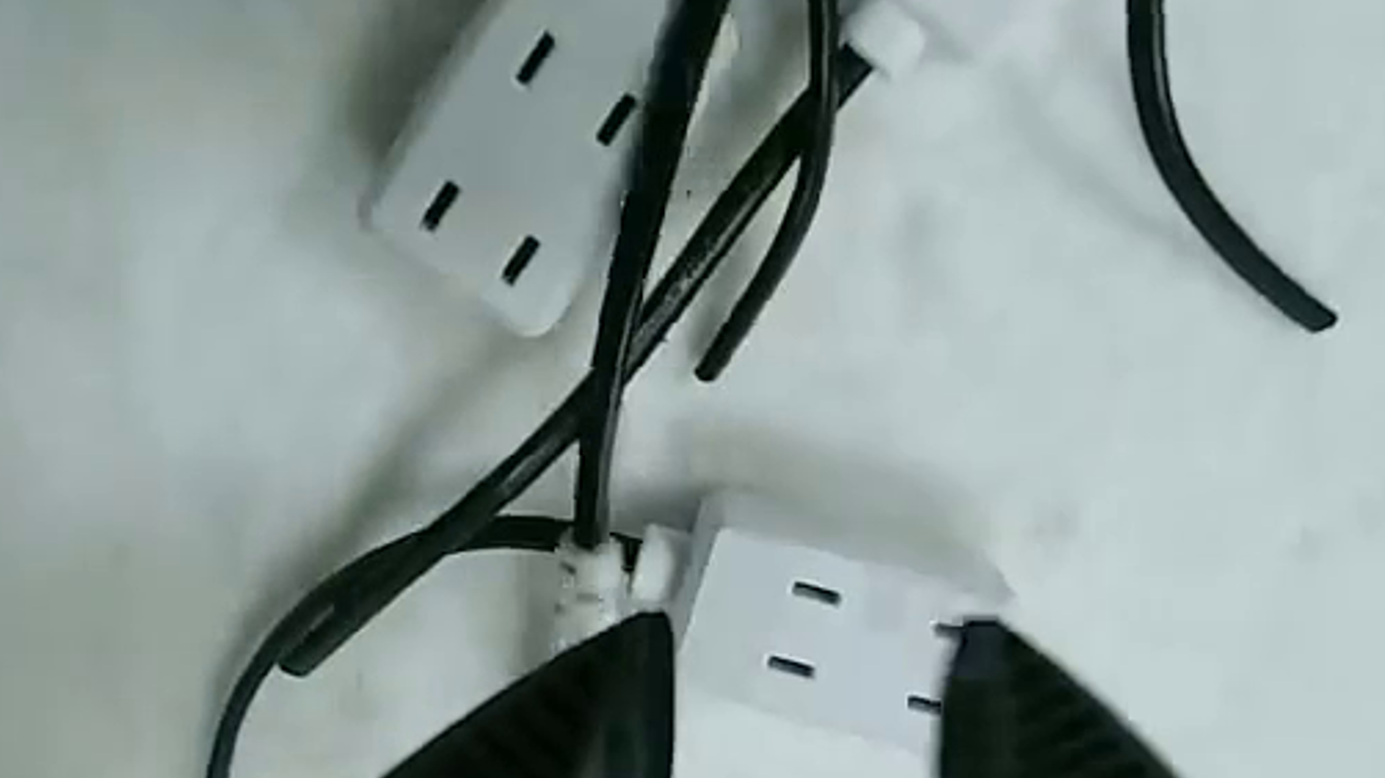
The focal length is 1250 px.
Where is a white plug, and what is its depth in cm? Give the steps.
Pixel: (506, 166)
Edge pixels: (453, 51), (626, 165)
Size in the image = √((626 - 453)² + (165 - 51)²) = 207 px
Physical size ≈ 2.7 cm
Depth = focal length · physical size / size in the image = 1250 · 2.7 / 207 = 16.3 cm
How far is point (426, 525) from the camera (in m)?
0.192
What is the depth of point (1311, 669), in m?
0.212
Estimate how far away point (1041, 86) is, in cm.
17.9
